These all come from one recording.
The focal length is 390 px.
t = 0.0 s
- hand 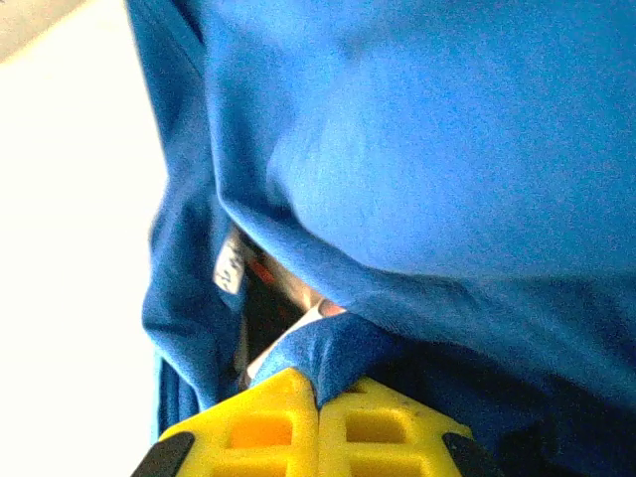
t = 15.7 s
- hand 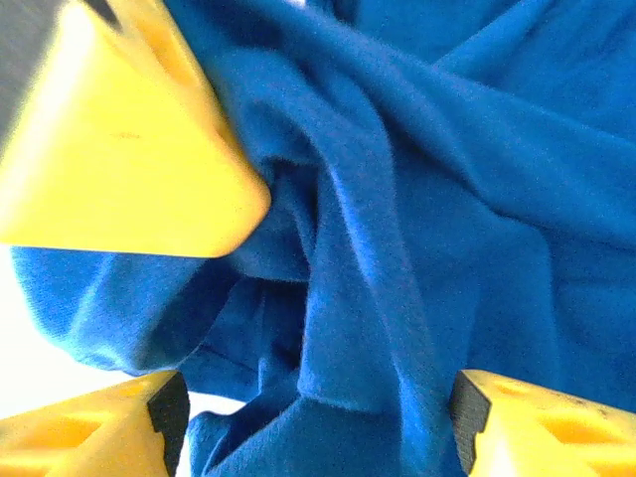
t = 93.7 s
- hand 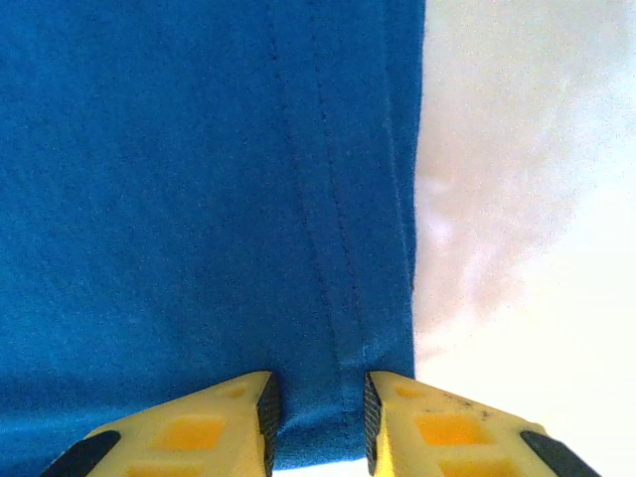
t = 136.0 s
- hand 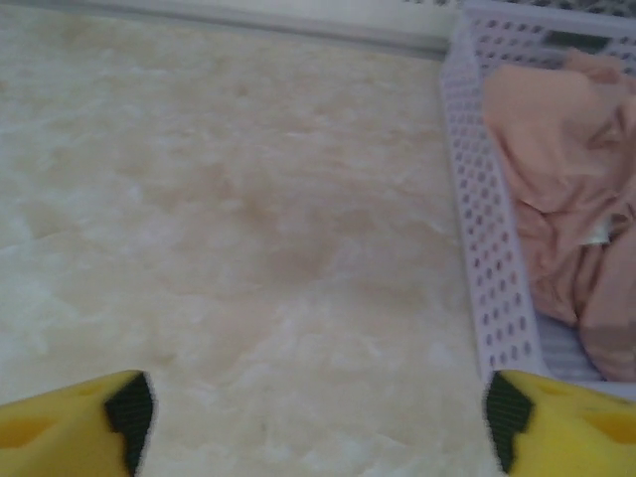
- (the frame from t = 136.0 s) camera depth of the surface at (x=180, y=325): 28 centimeters
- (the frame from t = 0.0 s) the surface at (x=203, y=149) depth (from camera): 20 centimeters
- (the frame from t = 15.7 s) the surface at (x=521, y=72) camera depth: 21 centimeters
